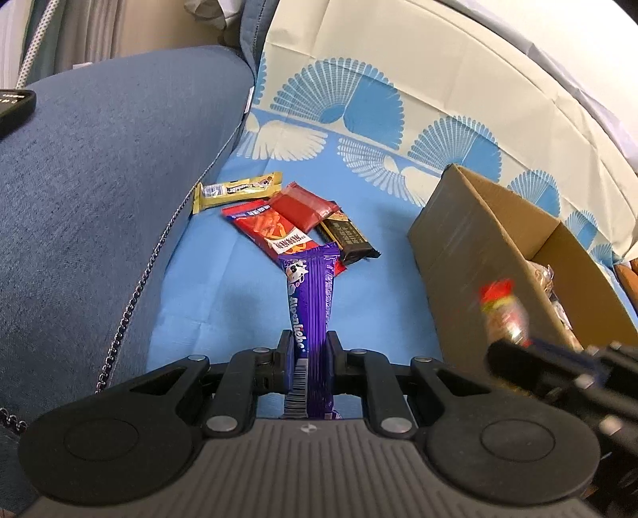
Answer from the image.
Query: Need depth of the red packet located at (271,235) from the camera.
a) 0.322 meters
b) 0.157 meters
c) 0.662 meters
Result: a)
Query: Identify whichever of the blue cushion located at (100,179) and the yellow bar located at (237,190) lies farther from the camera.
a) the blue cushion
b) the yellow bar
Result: b)
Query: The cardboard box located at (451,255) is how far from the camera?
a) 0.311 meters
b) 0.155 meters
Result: a)
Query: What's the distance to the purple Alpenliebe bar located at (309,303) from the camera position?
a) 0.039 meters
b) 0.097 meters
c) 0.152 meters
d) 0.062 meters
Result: c)
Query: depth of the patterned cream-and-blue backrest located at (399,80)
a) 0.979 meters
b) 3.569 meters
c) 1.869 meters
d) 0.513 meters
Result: d)
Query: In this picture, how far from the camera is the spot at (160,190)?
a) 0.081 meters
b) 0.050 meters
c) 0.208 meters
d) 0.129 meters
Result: c)
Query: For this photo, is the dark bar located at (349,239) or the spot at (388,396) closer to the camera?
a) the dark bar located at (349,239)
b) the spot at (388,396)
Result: b)
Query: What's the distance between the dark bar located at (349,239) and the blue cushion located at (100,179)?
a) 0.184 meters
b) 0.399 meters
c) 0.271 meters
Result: c)
